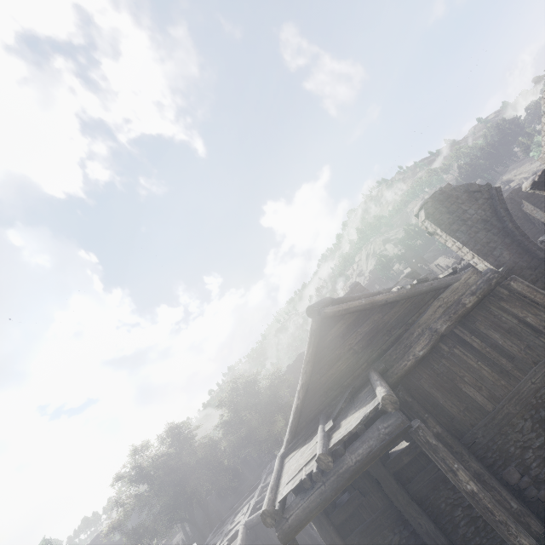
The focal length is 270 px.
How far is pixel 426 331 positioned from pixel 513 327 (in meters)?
2.20

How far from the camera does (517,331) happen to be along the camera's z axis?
25.4 feet

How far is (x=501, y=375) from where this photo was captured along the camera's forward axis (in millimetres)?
7695

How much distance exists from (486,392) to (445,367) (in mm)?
1146

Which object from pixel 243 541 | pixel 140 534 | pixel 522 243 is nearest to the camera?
pixel 522 243

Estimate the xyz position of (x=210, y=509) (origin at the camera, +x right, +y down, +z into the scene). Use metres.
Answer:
(-7.07, 27.17, 31.22)

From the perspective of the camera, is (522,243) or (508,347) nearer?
(508,347)

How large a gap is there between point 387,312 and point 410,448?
157 inches

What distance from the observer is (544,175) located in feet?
37.9

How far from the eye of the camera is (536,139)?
72000 mm

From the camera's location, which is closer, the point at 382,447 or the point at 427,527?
the point at 382,447

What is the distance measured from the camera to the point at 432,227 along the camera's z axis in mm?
11906

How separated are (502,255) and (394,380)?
707cm

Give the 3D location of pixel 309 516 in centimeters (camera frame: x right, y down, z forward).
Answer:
(93, 611, 682)

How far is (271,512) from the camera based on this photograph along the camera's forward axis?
719 cm

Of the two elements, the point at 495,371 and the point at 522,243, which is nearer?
the point at 495,371

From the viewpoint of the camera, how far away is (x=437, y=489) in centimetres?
774

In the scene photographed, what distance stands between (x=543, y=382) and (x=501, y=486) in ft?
9.64

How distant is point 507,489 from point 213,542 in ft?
53.3

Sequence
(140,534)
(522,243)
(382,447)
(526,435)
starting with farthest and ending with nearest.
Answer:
(140,534) > (522,243) > (526,435) > (382,447)

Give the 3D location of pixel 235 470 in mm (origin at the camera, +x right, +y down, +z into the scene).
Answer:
(-4962, 26520, 36500)

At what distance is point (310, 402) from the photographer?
9508 mm

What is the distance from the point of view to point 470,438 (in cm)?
767
